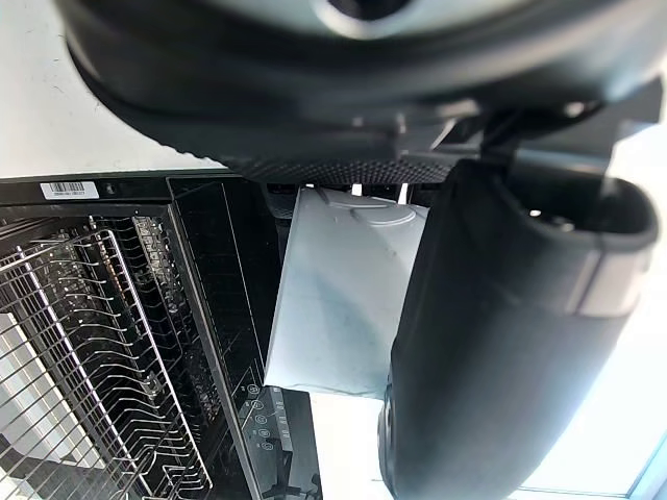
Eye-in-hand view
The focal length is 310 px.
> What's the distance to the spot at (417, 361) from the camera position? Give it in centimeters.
6.1
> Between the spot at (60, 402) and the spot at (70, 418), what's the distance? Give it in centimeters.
3.1
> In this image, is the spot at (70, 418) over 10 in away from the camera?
Yep.
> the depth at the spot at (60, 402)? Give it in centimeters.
44.2
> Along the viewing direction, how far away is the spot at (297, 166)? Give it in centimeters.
7.3
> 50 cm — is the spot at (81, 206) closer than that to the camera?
Yep.
